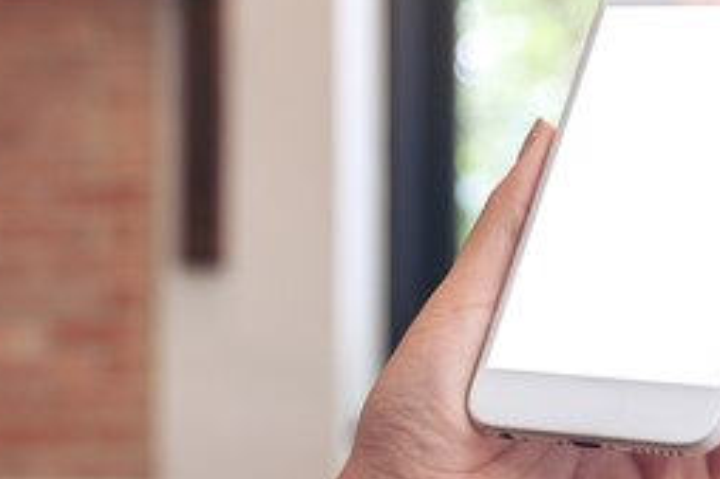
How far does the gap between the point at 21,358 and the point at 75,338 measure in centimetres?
10

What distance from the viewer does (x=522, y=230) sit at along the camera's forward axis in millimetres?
1079

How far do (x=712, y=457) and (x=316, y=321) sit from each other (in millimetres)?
2707

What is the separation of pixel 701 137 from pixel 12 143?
289cm

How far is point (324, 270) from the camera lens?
3.73m

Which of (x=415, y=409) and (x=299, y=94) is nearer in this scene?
(x=415, y=409)

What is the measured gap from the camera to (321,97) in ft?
12.3

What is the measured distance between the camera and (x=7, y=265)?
391 centimetres

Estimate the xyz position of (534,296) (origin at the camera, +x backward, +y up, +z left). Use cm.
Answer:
(-108, -3, -8)

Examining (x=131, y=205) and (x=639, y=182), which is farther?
(x=131, y=205)

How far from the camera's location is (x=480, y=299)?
1.06 m

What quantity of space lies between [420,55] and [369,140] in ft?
0.66

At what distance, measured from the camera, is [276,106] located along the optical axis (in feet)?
12.4

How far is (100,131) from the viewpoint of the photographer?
388 centimetres

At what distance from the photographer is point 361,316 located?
12.6 ft

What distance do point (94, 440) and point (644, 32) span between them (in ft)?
9.01

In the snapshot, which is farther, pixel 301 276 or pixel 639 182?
pixel 301 276

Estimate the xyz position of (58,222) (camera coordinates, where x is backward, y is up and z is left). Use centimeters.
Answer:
(-389, 3, 49)

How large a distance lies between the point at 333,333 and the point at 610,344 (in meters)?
2.66

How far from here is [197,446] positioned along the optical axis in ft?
12.4

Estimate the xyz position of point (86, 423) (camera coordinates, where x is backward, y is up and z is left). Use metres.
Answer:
(-3.86, -0.30, 0.44)
